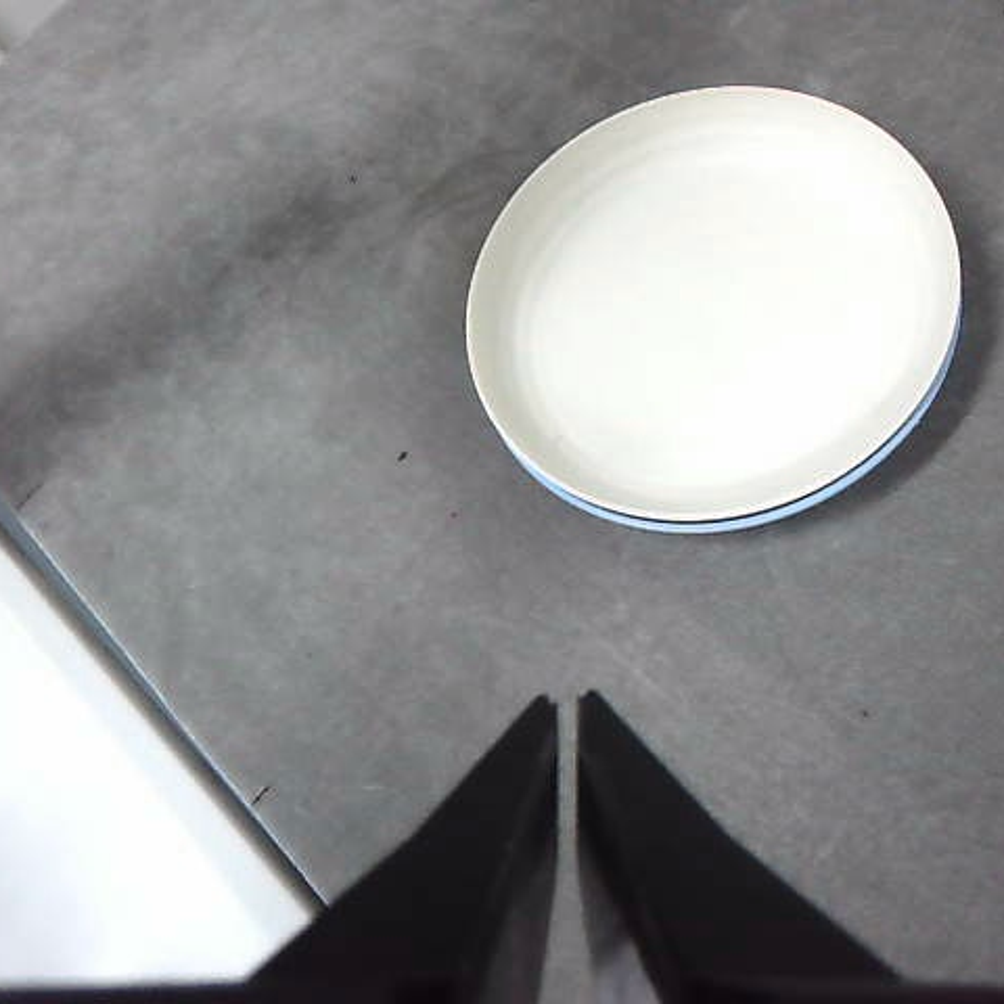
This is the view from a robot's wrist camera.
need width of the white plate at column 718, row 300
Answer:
20.4 centimetres.
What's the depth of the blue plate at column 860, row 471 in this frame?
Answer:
35.6 centimetres.
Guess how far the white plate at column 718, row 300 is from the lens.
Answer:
41.7 centimetres.
